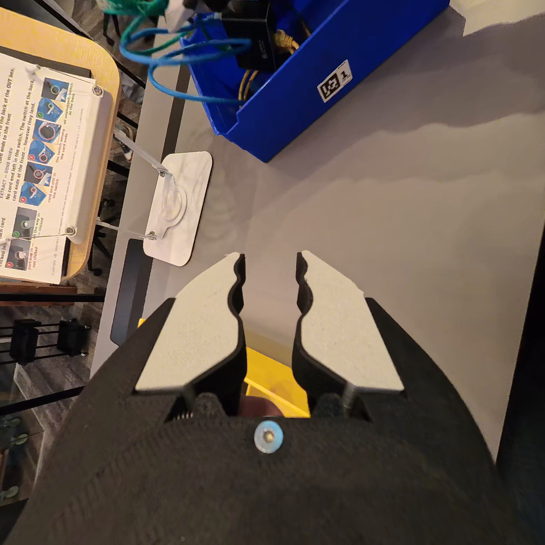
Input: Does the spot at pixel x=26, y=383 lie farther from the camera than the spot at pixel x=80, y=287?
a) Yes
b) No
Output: a)
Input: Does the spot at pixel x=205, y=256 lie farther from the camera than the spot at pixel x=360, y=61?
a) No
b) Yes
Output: b)
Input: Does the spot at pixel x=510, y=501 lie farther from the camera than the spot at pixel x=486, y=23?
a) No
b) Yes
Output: a)
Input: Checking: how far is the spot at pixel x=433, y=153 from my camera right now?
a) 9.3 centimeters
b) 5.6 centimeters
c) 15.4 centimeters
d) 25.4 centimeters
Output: d)
